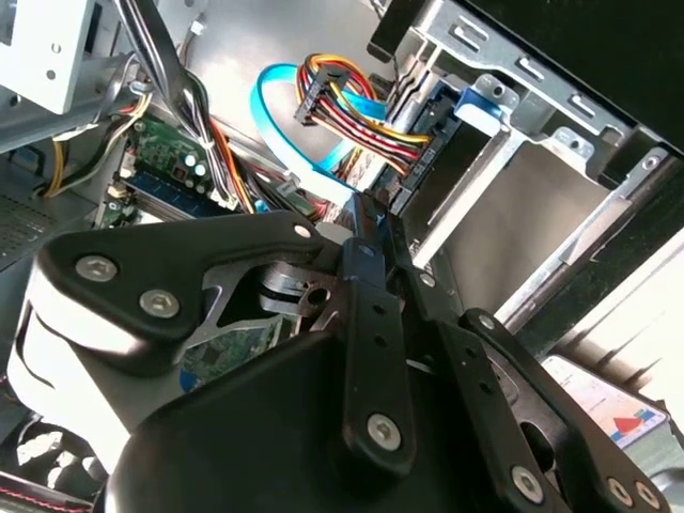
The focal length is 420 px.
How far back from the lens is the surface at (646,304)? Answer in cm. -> Approximately 36.5 centimeters.
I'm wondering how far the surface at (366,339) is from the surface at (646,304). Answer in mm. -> About 386 millimeters, straight-line.
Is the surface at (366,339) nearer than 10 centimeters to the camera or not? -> yep
